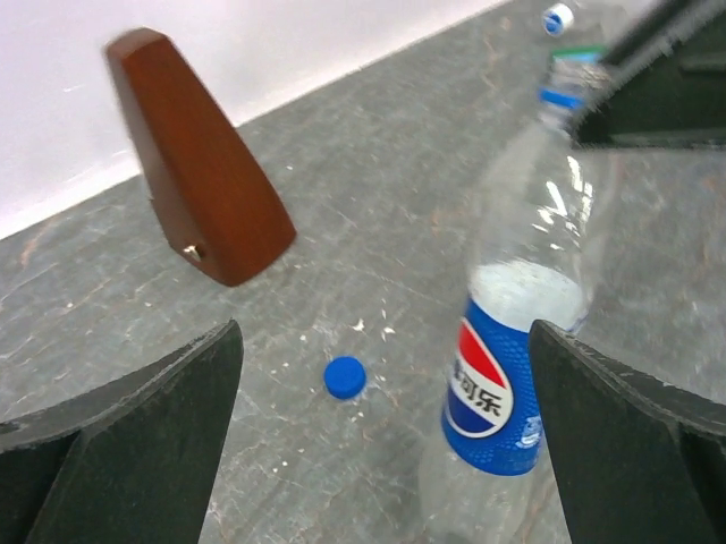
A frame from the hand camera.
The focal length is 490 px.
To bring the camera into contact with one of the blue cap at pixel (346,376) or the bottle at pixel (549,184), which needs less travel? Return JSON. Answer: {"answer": "the bottle"}
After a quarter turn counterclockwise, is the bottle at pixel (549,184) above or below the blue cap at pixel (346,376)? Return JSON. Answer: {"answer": "above"}
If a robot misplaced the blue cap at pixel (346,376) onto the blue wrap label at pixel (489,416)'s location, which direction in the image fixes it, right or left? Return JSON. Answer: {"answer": "left"}
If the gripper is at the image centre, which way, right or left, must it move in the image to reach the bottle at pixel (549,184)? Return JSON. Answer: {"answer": "right"}
